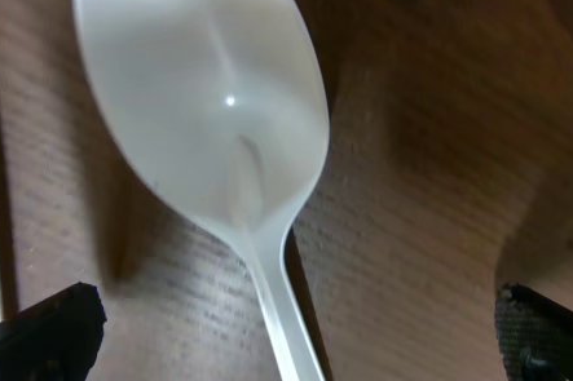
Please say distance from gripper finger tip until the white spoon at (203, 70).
56 millimeters.
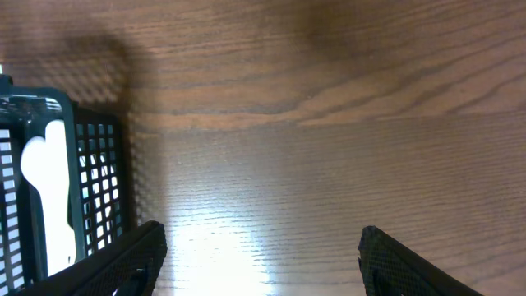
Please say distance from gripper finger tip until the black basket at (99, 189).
184 millimeters.
